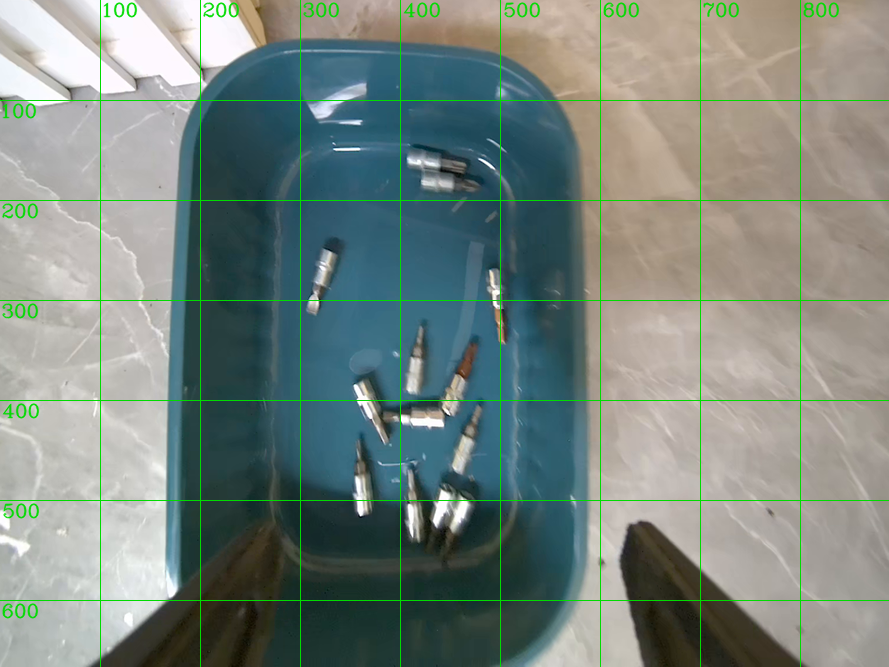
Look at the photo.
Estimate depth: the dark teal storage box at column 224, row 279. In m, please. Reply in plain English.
Looks like 0.188 m.
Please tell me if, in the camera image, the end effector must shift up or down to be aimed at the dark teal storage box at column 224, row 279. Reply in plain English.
In the picture, up.
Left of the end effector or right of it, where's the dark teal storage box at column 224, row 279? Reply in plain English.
It's left for the dark teal storage box at column 224, row 279.
